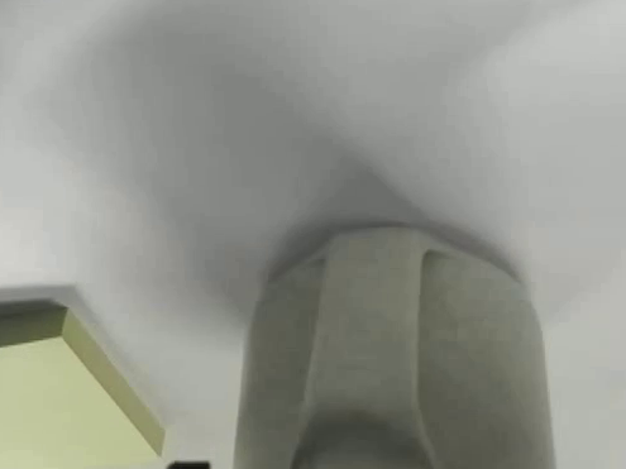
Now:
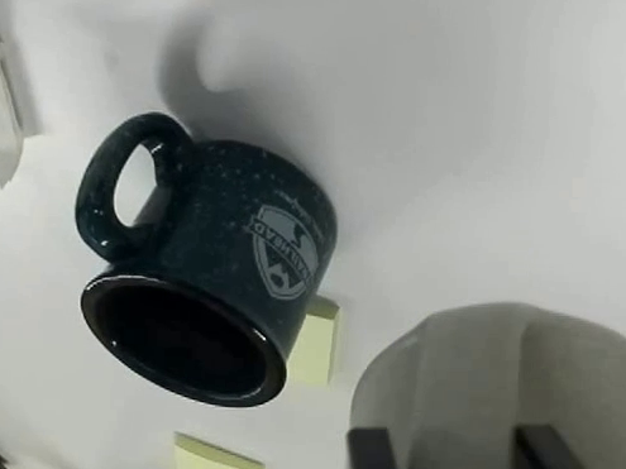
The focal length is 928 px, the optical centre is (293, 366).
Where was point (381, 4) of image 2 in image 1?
out of view
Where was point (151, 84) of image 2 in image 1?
out of view
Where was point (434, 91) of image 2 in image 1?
out of view
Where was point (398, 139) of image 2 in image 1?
out of view
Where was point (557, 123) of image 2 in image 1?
out of view
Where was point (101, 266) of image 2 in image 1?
out of view
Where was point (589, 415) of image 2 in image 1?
moved
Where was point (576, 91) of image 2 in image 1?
out of view
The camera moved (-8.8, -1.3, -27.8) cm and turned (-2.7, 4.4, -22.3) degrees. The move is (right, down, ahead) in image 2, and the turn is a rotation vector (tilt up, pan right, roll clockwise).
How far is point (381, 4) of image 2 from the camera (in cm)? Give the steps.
Match in image 1: out of view, so can't triangulate
Depth ≈ 35.4 cm
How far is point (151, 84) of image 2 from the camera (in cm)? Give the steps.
Match in image 1: out of view, so can't triangulate
Depth ≈ 43.3 cm
